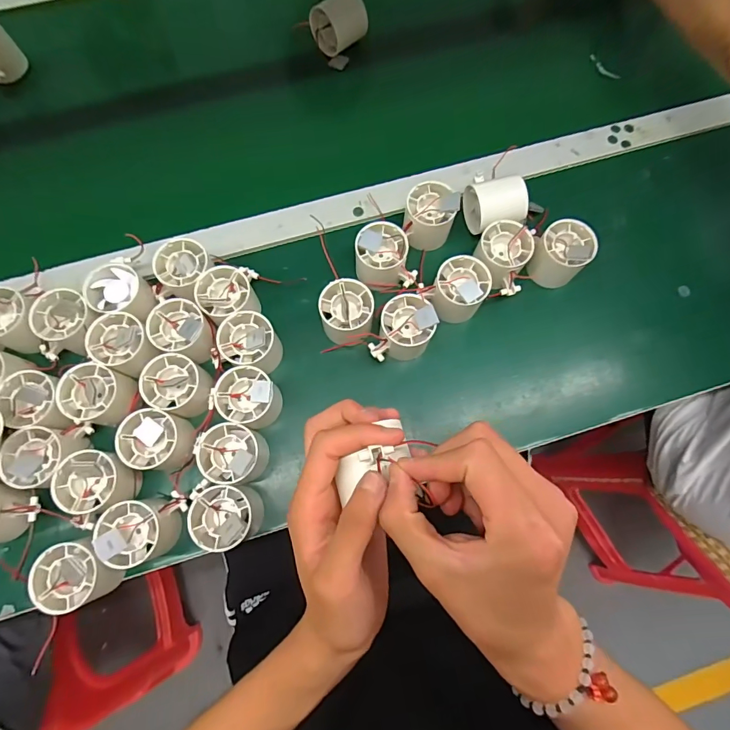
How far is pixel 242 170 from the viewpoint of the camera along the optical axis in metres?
1.006

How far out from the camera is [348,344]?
458 mm

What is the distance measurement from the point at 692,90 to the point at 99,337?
2.749ft

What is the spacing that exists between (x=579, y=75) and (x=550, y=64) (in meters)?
0.064

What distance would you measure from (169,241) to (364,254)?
20.2 centimetres

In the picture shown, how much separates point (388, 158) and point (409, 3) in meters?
0.293

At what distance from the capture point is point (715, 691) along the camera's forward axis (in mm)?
1105

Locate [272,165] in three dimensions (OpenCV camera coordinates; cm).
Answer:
(-22.5, -48.1, 102.9)

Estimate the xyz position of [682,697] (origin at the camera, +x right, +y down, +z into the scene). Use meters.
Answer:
(0.885, 0.927, 1.188)

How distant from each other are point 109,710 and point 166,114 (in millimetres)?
1154

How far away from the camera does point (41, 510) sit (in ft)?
1.296

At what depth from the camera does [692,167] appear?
1.741 feet

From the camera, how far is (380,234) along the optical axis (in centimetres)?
44.0

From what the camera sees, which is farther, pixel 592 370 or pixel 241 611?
pixel 241 611

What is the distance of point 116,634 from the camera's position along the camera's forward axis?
42.23 inches

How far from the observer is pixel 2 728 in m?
0.525

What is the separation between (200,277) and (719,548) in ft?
2.735

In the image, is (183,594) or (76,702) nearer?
(76,702)

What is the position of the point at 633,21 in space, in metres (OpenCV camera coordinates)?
(0.413, -0.528, 0.654)

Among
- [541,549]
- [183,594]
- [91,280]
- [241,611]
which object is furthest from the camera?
[183,594]

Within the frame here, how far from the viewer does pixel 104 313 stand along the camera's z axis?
0.411m

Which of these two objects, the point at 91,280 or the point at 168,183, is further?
the point at 168,183

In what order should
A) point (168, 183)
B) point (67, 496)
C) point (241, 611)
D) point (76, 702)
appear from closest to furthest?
point (67, 496), point (241, 611), point (76, 702), point (168, 183)
